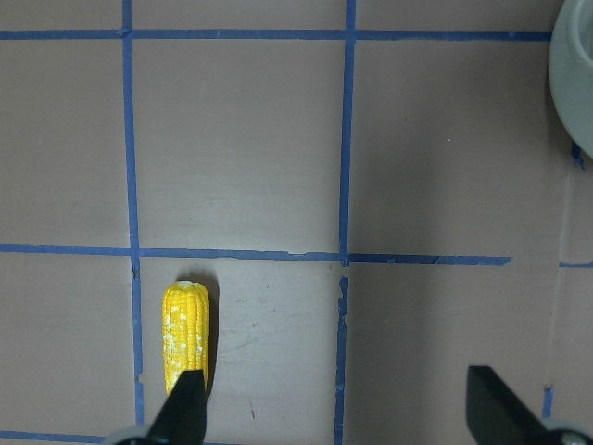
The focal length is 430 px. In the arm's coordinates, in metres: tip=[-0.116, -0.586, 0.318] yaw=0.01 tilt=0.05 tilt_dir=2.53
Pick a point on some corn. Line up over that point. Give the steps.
Corn: at (186, 306)
Where the gripper would land: (323, 250)
Error right in the picture ≈ -0.145 m
Error up in the picture ≈ -0.051 m
Picture right, in the arm's axes = (cos(yaw), sin(yaw)) = (cos(0.01), sin(0.01)) = (1.000, 0.010)
Picture up, in the arm's axes = (-sin(yaw), cos(yaw)) = (-0.010, 1.000)
Move = error right * picture right + error up * picture up = -0.145 * (1.000, 0.010) + (-0.051) * (-0.010, 1.000) = (-0.144, -0.052) m
Goal = tip + move = (-0.116, -0.586) + (-0.144, -0.052) = (-0.260, -0.638) m
Length of the move = sqrt((-0.144)^2 + (-0.052)^2) = 0.153 m
Lined up before moving (within 0.02 m)? 0.153 >= 0.02, so no
